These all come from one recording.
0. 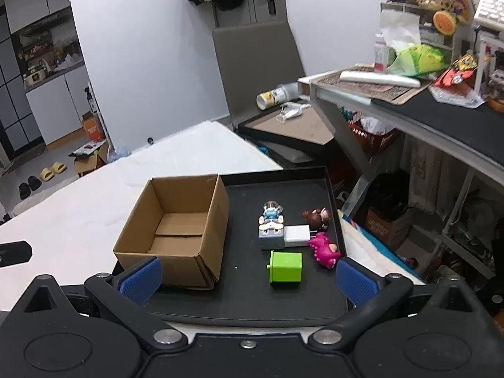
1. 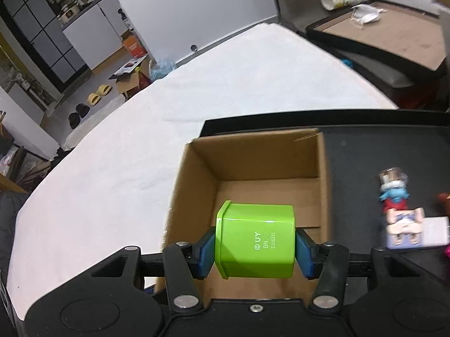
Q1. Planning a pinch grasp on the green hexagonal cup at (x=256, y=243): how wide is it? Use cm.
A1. 4.4 centimeters

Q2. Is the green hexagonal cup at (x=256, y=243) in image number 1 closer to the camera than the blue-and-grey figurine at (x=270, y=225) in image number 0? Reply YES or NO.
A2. YES

